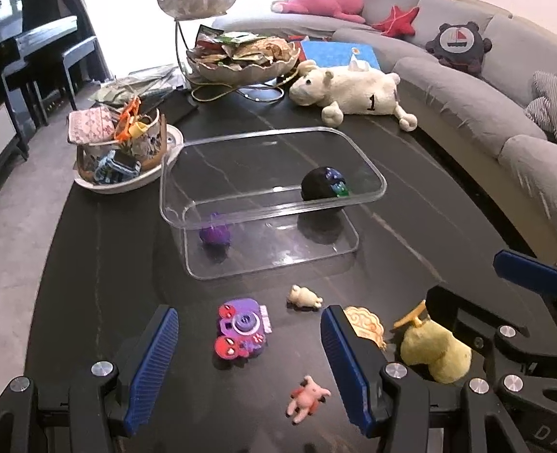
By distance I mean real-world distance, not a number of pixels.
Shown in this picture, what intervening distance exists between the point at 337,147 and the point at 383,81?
1.248 ft

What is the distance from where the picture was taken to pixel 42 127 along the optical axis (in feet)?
5.096

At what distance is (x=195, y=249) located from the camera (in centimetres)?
35.2

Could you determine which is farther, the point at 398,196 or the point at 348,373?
the point at 398,196

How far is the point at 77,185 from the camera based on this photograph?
436mm

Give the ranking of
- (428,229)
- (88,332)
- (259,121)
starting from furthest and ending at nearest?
(259,121) > (428,229) > (88,332)

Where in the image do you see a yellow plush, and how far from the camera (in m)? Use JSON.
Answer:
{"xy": [436, 348], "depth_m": 0.233}

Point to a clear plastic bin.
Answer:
(279,240)

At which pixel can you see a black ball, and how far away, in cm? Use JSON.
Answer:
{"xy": [322, 183], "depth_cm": 36.0}

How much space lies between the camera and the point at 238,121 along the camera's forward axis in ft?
1.955

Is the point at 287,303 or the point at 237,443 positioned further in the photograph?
the point at 287,303

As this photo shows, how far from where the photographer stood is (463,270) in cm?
34.8

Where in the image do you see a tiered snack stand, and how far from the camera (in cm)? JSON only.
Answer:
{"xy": [238, 58], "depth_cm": 57.8}

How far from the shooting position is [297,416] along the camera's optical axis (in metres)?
0.221

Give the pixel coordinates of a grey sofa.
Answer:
[513,92]

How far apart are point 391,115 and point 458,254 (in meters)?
0.431

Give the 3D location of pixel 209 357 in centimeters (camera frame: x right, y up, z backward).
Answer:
(-6.4, -12.6, -26.2)

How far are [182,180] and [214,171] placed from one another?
0.044 metres

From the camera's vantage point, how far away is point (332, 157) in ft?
1.326

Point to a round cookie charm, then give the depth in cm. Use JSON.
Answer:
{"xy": [366, 324], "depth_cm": 27.6}

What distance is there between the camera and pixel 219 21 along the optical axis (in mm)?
1816

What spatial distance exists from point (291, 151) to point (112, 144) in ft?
0.895

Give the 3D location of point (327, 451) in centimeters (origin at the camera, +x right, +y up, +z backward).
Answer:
(4.9, -19.4, -20.3)
